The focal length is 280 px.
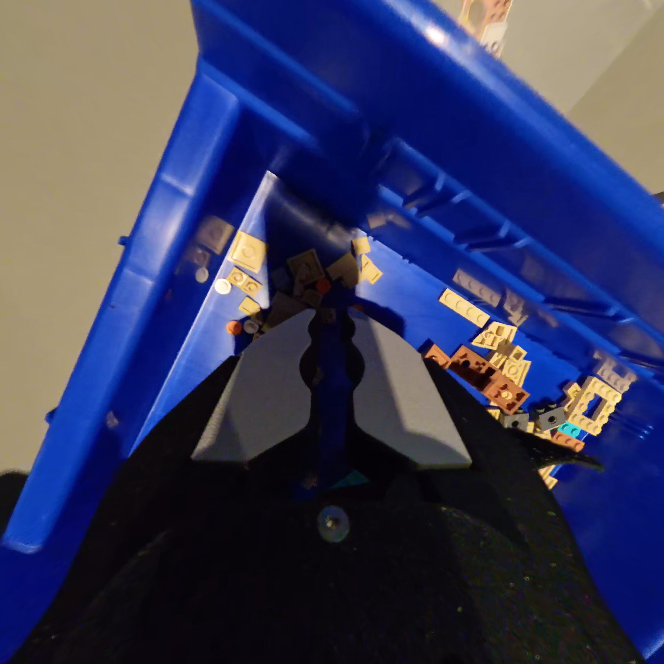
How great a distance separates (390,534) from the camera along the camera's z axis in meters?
0.049

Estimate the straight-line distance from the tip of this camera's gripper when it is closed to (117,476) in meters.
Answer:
0.104

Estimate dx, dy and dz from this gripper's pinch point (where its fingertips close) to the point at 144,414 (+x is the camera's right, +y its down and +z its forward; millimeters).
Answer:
(-104, 56, 11)

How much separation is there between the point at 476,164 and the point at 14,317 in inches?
8.43

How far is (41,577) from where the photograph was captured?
112 mm

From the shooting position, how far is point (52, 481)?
11.1 cm

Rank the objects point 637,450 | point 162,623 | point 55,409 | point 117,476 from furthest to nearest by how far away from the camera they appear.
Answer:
1. point 637,450
2. point 55,409
3. point 117,476
4. point 162,623

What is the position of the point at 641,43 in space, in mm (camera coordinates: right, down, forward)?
(152, -142, 137)

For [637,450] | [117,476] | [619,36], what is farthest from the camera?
[637,450]

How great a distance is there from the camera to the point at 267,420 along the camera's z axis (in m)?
0.073

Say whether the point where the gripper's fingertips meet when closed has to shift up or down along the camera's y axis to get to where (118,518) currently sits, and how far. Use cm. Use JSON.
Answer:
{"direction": "down", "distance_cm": 4.5}

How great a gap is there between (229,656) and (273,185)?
0.500 feet

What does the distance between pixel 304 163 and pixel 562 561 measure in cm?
13.0

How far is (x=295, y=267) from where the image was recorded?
14.4cm

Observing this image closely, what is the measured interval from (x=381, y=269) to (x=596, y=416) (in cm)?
17.4

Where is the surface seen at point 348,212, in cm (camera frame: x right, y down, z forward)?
(0.7, -5.6, 13.0)

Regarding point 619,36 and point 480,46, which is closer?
point 480,46

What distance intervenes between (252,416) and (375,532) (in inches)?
1.58

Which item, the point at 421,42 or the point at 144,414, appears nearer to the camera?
the point at 421,42

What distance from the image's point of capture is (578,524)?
6.92 inches

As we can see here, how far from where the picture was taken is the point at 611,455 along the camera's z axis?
0.580 ft

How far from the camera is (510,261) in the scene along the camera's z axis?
9.7 cm

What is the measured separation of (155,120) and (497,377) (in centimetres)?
21.3

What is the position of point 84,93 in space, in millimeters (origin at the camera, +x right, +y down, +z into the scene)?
(-110, -106, 124)

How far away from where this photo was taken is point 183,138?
0.288ft

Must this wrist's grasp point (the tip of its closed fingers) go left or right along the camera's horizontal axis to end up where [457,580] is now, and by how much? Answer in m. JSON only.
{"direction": "right", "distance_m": 0.020}
